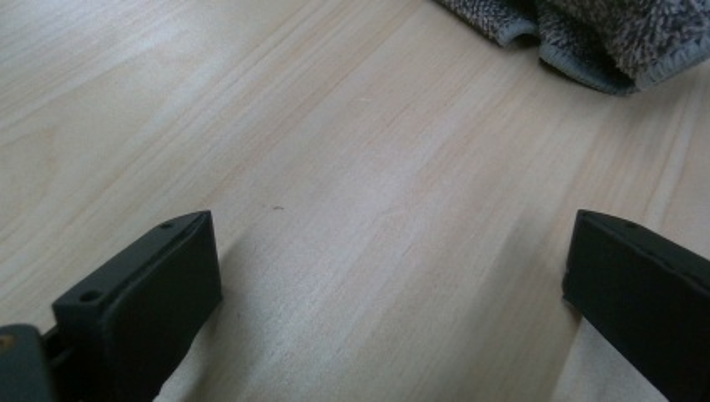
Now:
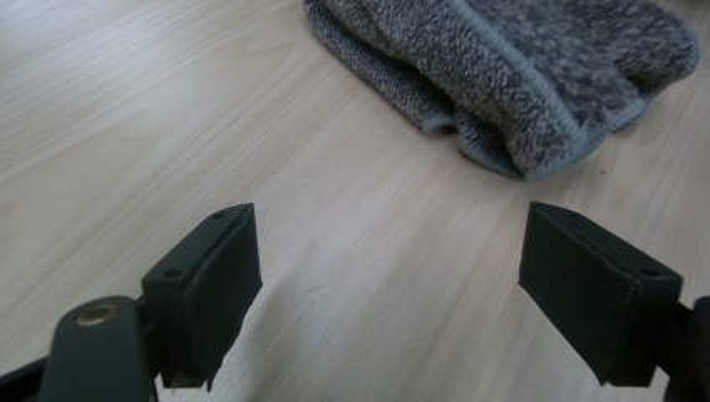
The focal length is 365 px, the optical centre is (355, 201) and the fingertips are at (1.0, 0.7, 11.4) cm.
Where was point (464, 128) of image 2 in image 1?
[552, 33]
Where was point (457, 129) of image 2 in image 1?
[542, 36]
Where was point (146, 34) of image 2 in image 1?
out of view
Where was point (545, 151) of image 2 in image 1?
[673, 36]
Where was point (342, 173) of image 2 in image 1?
[408, 90]
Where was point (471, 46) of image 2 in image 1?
out of view
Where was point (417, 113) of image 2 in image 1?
[492, 20]
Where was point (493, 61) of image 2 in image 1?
out of view
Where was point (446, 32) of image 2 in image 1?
out of view
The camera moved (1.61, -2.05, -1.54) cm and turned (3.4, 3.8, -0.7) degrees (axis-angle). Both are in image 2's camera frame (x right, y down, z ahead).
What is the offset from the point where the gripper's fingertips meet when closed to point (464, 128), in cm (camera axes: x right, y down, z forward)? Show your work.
Match in image 1: (552, 33)
Lens distortion: small
Corrected for the turn = (552, 33) rotated by (-3.4, -3.8, 0.7) degrees = (519, 66)
Parallax in y = 66 - 128 = -62 px
Pixels from centre = 66 - 201 = -135 px
Depth = (focal length * move down - pixels from centre * move ahead) / parallax = (365 * (-2.05) - (-135) * (-1.54)) / (-62) = (-748.25 - 207.9) / (-62) = -956.15 / (-62) = 15.4 cm
Right of the camera = (x - centre x) * depth / focal length = (464 - 355) * 15.4 / 365 = 4.6 cm
Down from the camera = (y - centre y) * depth / focal length = (128 - 201) * 15.4 / 365 = -3.1 cm
From the fingertips = (right, down, depth) - fingertips = (4.6, -3.1, 15.4) - (1.0, 0.7, 11.4) = (3.6, -3.8, 4.0) cm
Would the fingertips close on that exact spot? no
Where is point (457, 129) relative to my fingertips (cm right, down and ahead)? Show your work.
Match in image 1: (542, 36)
Lens distortion: small
Corrected for the turn = (542, 36) rotated by (-3.4, -3.8, 0.7) degrees = (510, 68)
Parallax in y = 68 - 129 = -61 px
Pixels from centre = 68 - 201 = -133 px
Depth = (focal length * move down - pixels from centre * move ahead) / parallax = (365 * (-2.05) - (-133) * (-1.54)) / (-61) = (-748.25 - 204.82) / (-61) = -953.07 / (-61) = 15.6 cm
Right of the camera = (x - centre x) * depth / focal length = (457 - 355) * 15.6 / 365 = 4.4 cm
Down from the camera = (y - centre y) * depth / focal length = (129 - 201) * 15.6 / 365 = -3.1 cm
From the fingertips = (right, down, depth) - fingertips = (4.4, -3.1, 15.6) - (1.0, 0.7, 11.4) = (3.4, -3.8, 4.2) cm
Would the fingertips close on that exact spot? no
